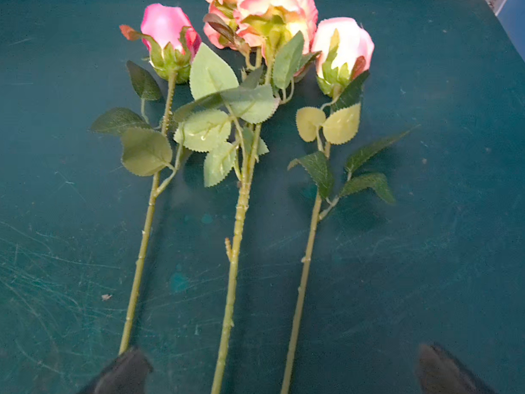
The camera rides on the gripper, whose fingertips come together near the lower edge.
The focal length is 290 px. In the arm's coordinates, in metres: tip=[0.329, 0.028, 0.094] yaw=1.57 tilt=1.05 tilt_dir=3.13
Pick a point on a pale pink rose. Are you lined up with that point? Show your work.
Pale pink rose: pixel (354, 38)
Spot straight below the gripper: (275, 389)
Error right in the image ≈ 0.067 m
Error up in the image ≈ 0.242 m
Image right, in the arm's axes = (cos(yaw), sin(yaw)) = (cos(1.57), sin(1.57)) = (0.001, 1.000)
Image up, in the arm's axes = (-sin(yaw), cos(yaw)) = (-1.000, 0.001)
Move = error right · image right + error up · image up = 0.067 · (0.001, 1.000) + 0.242 · (-1.000, 0.001) = (-0.242, 0.067) m
Target = tip + move = (0.329, 0.028) + (-0.242, 0.067) = (0.087, 0.095) m
Length of the move = √((-0.242)² + 0.067²) = 0.251 m
Lined up (within 0.02 m)? 0.251 ≥ 0.02, so no
